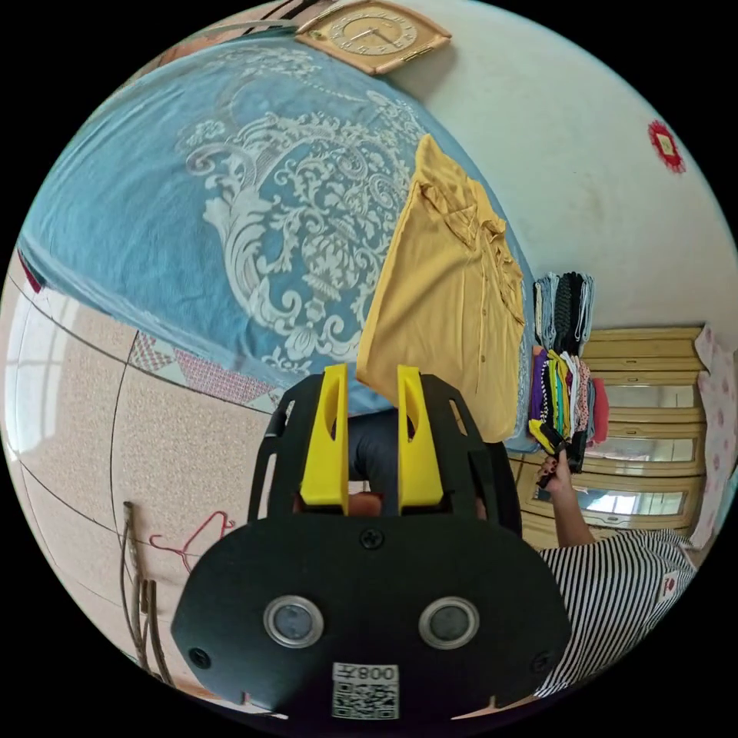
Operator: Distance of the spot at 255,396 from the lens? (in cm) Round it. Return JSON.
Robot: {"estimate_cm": 65}
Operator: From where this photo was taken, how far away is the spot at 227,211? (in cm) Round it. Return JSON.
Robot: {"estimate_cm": 14}
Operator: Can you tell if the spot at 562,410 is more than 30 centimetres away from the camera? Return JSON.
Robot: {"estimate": true}
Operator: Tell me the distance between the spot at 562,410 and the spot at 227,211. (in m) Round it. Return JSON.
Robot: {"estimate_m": 1.16}
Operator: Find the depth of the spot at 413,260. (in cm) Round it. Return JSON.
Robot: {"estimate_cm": 30}
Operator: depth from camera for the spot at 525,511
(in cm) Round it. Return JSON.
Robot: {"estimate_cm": 124}
